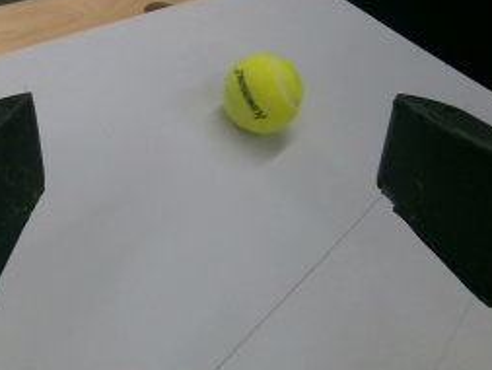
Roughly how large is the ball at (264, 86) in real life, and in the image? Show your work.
Actual size ≈ 6.5 cm
Opposite edges: (244, 129), (280, 56)
Apparent size = √((280 − 244)² + (129 − 56)²) = 81 px
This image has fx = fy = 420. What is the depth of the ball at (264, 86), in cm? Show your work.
Depth = focal length × actual size ÷ apparent size = 420 × 6.5 ÷ 81 = 33.7 cm
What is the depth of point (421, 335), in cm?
27.8
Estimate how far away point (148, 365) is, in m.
0.226
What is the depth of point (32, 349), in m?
0.219
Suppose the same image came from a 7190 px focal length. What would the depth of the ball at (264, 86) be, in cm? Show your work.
Depth = focal length × actual size ÷ apparent size = 7190 × 6.5 ÷ 81 = 577.0 cm
